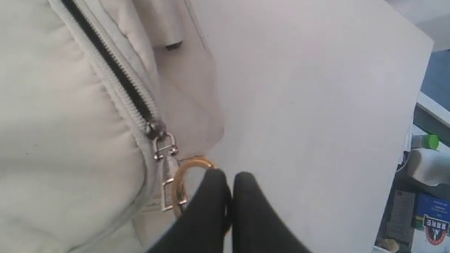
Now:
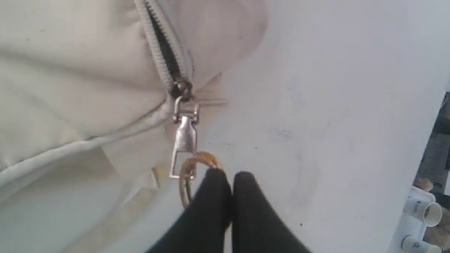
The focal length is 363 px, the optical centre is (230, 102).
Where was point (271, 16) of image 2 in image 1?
[233, 123]
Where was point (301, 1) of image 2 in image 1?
[260, 108]
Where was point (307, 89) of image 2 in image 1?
[267, 186]
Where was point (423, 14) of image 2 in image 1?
[367, 113]
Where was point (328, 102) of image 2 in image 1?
[286, 198]
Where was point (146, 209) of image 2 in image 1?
out of view
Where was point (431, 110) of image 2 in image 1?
[380, 198]
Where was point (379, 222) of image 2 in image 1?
out of view
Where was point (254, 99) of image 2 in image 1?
hidden
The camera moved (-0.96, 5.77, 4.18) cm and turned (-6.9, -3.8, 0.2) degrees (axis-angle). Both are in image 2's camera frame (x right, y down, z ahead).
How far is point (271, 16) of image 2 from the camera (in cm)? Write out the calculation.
Same point in image 1: (233, 123)
Lens distortion: small
With the camera's turn undone = (233, 123) rotated by (6.9, 3.8, -0.2) degrees = (257, 79)
Parallax in y = 79 - 16 = 63 px
Pixels from centre = 79 - 102 = -23 px
Depth = (focal length * move down - pixels from centre * move ahead) / parallax = (363 * 5.77 - (-23) * 4.18) / 63 = (2094.51 - (-96.14)) / 63 = 2190.65 / 63 = 34.8 cm
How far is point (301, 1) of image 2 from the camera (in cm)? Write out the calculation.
Same point in image 1: (260, 108)
Lens distortion: small
With the camera's turn undone = (260, 108) rotated by (6.9, 3.8, -0.2) degrees = (285, 64)
Parallax in y = 64 - 1 = 63 px
Pixels from centre = 64 - 102 = -38 px
Depth = (focal length * move down - pixels from centre * move ahead) / parallax = (363 * 5.77 - (-38) * 4.18) / 63 = (2094.51 - (-158.84)) / 63 = 2253.35 / 63 = 35.8 cm
